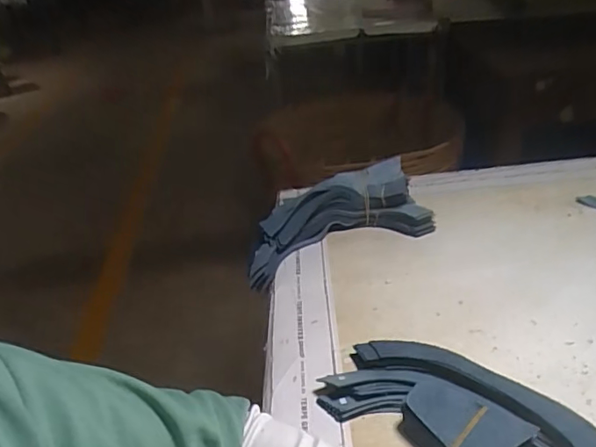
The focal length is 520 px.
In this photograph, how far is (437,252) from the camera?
24.58 inches

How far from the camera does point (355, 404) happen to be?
42.4 cm

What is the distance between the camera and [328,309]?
21.63 inches

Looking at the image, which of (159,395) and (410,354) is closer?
(159,395)

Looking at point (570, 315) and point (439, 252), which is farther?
point (439, 252)

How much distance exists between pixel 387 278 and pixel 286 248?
0.131 meters

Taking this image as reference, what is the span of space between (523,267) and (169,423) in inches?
17.13

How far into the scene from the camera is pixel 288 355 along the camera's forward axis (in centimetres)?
49.9

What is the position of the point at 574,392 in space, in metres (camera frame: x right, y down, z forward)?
(0.238, 0.145, 0.417)

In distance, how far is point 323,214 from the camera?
0.664 meters

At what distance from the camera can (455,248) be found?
2.077 feet

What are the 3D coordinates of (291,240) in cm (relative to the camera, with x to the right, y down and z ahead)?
(-0.6, 2.2, 64.3)

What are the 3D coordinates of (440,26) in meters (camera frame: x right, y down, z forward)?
(0.562, -0.759, 2.104)

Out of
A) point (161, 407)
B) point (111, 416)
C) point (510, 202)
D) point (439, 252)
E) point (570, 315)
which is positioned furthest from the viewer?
point (510, 202)

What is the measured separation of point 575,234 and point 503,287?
0.155 meters

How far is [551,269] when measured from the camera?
561mm

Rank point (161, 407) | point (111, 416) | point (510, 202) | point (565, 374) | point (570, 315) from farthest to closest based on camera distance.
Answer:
1. point (510, 202)
2. point (570, 315)
3. point (565, 374)
4. point (161, 407)
5. point (111, 416)

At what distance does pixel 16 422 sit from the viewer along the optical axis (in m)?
0.220

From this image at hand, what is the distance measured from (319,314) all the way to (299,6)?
7.751 feet

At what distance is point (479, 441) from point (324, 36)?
210.3 centimetres

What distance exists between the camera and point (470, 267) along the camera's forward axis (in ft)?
1.952

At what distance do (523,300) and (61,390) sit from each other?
438mm

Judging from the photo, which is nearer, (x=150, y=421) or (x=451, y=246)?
(x=150, y=421)
